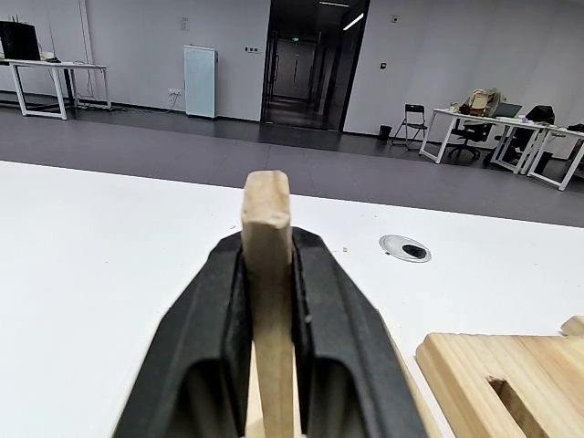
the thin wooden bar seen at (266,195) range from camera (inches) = 3.0
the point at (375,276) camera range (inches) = 10.7
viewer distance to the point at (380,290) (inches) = 10.1
